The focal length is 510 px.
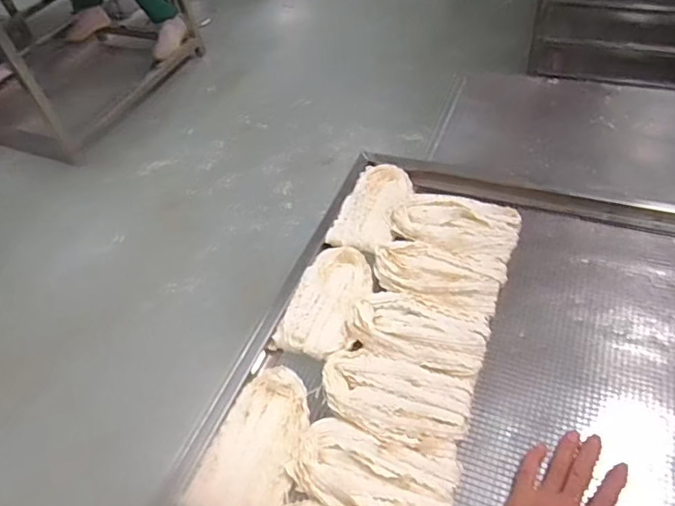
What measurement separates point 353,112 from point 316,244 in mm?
1327

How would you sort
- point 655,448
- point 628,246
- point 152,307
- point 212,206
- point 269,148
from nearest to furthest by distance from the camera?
point 655,448
point 628,246
point 152,307
point 212,206
point 269,148

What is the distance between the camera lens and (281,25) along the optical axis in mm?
2455

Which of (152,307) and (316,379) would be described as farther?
(152,307)

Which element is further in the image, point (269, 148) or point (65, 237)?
point (269, 148)

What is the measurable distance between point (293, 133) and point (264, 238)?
1.775 ft

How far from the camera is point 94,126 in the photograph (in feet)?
6.701

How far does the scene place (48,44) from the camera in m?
2.396

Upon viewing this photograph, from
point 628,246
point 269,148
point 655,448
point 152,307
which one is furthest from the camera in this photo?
point 269,148

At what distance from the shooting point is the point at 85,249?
1645mm

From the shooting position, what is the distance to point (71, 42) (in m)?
2.419

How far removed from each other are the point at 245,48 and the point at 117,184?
974 millimetres

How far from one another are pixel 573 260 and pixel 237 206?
1.247 m

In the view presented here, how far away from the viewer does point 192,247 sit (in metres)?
1.617

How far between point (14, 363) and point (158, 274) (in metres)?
0.439

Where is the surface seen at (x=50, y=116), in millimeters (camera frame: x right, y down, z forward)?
(-967, -460, 1765)

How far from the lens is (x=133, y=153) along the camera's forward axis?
191.5 centimetres

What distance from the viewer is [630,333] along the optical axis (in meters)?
0.566

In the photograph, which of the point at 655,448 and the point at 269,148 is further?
the point at 269,148

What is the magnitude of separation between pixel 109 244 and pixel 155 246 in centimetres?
15.1

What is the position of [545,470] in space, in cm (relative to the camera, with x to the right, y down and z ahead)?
(19.8, 20.8, 48.5)

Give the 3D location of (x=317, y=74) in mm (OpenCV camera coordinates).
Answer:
(-81, -738, 2136)

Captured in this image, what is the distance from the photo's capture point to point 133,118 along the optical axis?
6.808 feet
